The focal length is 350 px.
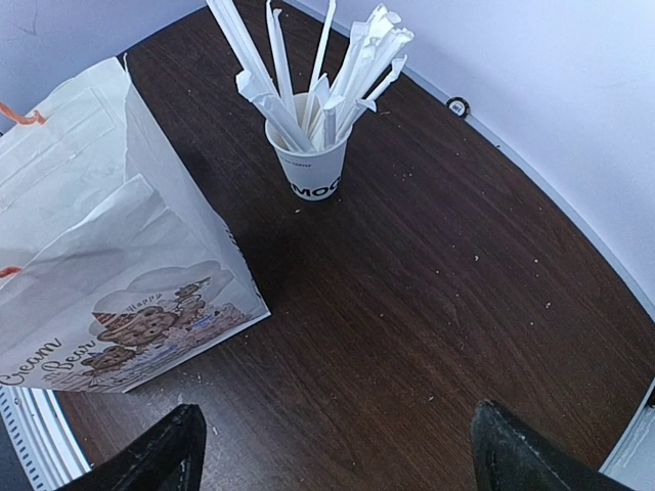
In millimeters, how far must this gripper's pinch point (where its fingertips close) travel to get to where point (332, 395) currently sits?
267

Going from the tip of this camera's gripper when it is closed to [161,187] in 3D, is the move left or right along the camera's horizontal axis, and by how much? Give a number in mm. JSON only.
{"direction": "left", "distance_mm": 82}

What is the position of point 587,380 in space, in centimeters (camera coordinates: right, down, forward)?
(31.9, 17.1, 32.8)

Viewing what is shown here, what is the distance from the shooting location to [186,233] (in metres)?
0.171

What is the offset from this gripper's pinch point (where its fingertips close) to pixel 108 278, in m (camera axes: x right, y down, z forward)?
(-0.121, -0.035, 0.067)

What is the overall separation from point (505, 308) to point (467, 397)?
11.3 cm

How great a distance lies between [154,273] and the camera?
0.180m

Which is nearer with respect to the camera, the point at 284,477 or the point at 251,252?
the point at 284,477

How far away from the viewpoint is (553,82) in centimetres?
34.8

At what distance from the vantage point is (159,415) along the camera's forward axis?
0.325 m

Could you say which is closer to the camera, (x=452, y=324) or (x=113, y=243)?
(x=113, y=243)

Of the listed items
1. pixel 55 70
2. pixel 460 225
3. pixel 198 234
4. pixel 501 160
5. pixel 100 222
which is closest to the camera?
pixel 100 222

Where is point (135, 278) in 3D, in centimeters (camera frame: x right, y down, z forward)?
(-11.1, 2.0, 17.3)

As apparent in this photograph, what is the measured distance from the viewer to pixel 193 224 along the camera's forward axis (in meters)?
0.187

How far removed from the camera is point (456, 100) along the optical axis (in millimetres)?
504

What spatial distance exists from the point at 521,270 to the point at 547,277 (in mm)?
40

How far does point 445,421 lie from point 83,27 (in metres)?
0.933

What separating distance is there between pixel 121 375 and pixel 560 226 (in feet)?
1.837

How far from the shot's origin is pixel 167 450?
0.071 m

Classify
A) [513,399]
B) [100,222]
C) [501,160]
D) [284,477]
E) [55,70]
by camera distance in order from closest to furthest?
[100,222], [284,477], [513,399], [501,160], [55,70]

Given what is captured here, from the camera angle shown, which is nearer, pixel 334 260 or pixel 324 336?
pixel 324 336

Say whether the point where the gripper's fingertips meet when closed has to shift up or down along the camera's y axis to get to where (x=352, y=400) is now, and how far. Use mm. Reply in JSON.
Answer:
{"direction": "down", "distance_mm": 109}

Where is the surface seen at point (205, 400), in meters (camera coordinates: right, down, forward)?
(-0.138, 0.171, 0.334)

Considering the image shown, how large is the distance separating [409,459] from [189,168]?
457mm

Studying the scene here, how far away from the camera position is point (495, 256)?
0.395m

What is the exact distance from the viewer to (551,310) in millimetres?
366

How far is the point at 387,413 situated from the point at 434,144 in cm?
35.2
